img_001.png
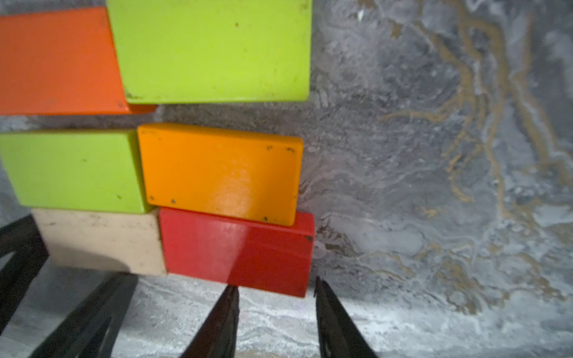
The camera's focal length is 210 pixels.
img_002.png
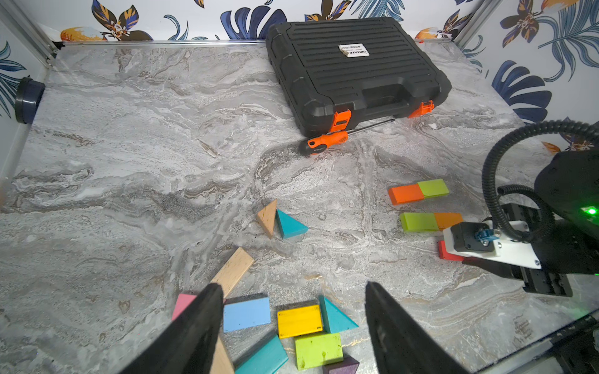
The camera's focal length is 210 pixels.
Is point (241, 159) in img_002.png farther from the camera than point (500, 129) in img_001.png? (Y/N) Y
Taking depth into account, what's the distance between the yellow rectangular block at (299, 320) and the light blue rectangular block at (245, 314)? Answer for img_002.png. Approx. 0.072 metres
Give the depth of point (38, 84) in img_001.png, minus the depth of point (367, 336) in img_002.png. -0.227 metres
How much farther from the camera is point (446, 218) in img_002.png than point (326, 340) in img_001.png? 0.296 metres
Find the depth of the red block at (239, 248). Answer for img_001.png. Approx. 0.077 metres
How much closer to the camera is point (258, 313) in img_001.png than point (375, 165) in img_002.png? 0.321 metres
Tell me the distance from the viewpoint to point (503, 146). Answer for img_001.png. Approx. 0.074 metres
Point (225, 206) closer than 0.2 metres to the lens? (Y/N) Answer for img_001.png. Y
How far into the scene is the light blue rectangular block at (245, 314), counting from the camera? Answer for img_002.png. Approx. 0.274 metres
